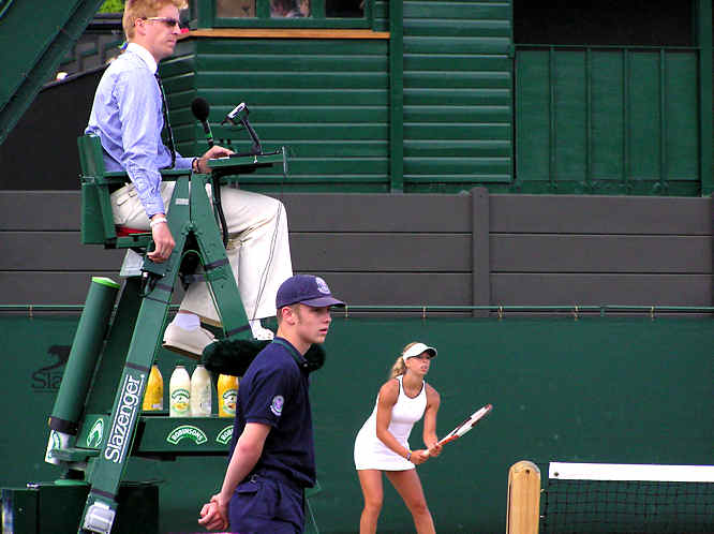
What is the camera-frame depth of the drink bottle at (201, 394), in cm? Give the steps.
Edges: (201, 365), (201, 416)
True span across the line of sight ≈ 26.4 cm
Apparent span = 416 − 365 = 51 px
Focal length ≈ 2500 px
Distance = focal length × true span ÷ apparent span = 2500 × 26.4 ÷ 51 = 1294.1 cm
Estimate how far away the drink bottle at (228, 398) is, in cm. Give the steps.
Edges: (228, 375), (224, 417)
True span across the line of sight ≈ 21.8 cm
Apparent span = √((228 − 224)² + (417 − 375)²) = 42 px
Distance = focal length × true span ÷ apparent span = 2500 × 21.8 ÷ 42 = 1297.6 cm
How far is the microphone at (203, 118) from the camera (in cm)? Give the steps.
Edges: (192, 100), (214, 144)
True span across the line of sight ≈ 25.1 cm
Apparent span = √((214 − 192)² + (144 − 100)²) = 49 px
Distance = focal length × true span ÷ apparent span = 2500 × 25.1 ÷ 49 = 1280.6 cm
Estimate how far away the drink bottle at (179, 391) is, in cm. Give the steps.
Edges: (179, 365), (179, 417)
True span across the line of sight ≈ 27.0 cm
Apparent span = 417 − 365 = 52 px
Distance = focal length × true span ÷ apparent span = 2500 × 27.0 ÷ 52 = 1298.1 cm
